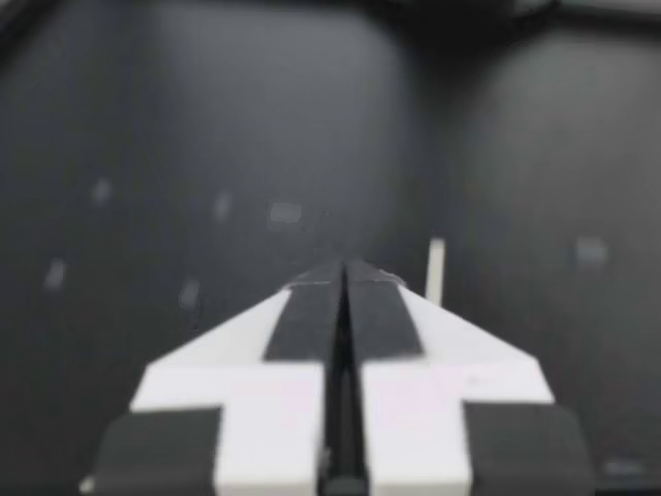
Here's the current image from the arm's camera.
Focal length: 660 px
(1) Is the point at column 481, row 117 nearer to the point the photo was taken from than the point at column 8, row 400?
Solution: No.
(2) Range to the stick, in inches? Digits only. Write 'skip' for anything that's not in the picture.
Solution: 16.6
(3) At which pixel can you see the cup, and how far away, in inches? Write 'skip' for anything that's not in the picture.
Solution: skip
